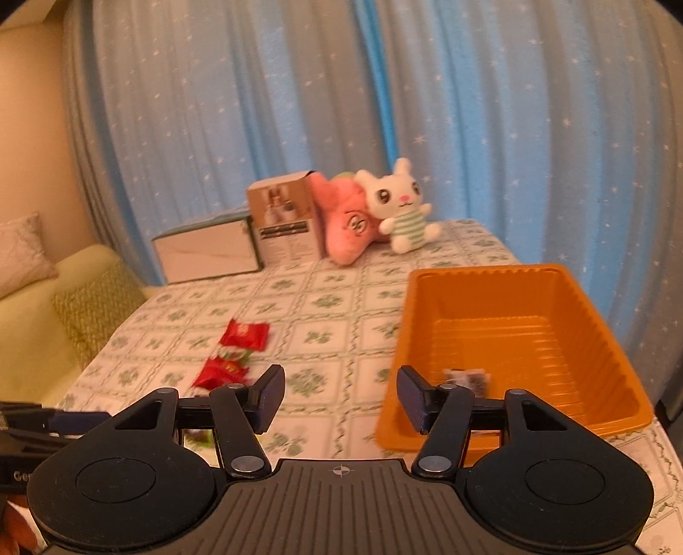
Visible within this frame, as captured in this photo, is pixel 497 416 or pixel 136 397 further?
pixel 136 397

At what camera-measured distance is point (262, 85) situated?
800 millimetres

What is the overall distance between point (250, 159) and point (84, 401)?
85.2 centimetres

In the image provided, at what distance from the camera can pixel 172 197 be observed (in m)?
1.136

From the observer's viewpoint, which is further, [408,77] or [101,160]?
[101,160]

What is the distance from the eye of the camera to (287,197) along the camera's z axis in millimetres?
630

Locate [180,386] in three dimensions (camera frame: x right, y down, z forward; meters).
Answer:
(-0.213, 0.123, 0.382)

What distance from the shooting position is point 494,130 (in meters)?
0.676

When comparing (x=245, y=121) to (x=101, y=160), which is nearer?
(x=245, y=121)

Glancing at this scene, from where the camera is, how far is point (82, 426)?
16.4 centimetres

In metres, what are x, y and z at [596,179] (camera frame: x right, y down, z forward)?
(0.672, -0.300, 0.589)

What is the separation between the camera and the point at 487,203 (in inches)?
30.72

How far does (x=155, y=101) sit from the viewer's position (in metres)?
0.934

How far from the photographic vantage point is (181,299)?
2.101ft

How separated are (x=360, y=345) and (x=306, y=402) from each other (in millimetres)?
106

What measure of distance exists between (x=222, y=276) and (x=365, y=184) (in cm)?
37.7

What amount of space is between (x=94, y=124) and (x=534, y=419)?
1.756 meters

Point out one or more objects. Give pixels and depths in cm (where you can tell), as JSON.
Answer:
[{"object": "orange bin", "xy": [525, 342], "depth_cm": 33.4}, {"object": "cushion", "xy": [94, 312], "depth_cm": 103.2}, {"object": "dark packet", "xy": [468, 378]}]
